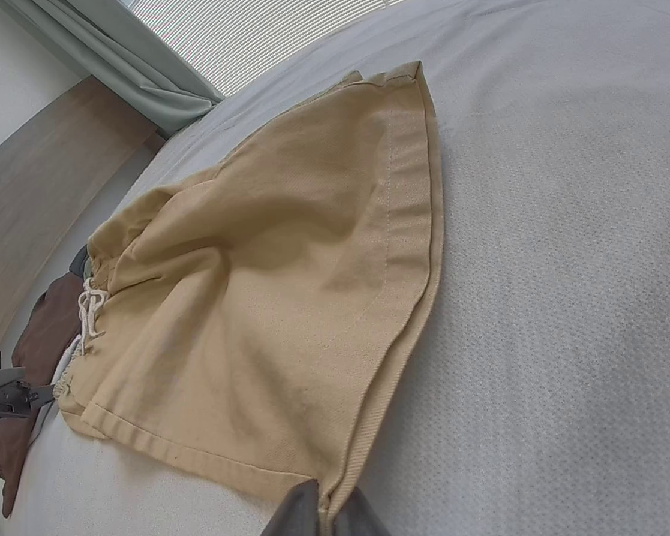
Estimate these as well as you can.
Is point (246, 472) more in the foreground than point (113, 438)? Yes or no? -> yes
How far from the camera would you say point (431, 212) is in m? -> 0.131 m
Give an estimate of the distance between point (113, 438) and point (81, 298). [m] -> 0.297 m
